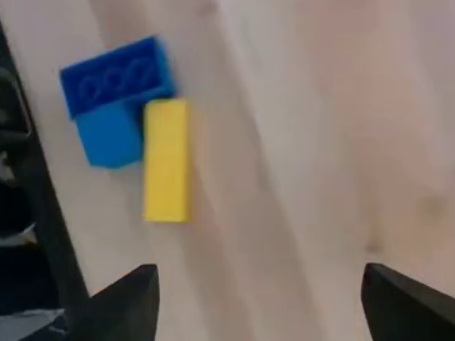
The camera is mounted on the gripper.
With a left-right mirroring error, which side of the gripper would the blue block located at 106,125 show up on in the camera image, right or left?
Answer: Right.
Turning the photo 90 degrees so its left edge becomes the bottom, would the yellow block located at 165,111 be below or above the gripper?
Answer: Below.
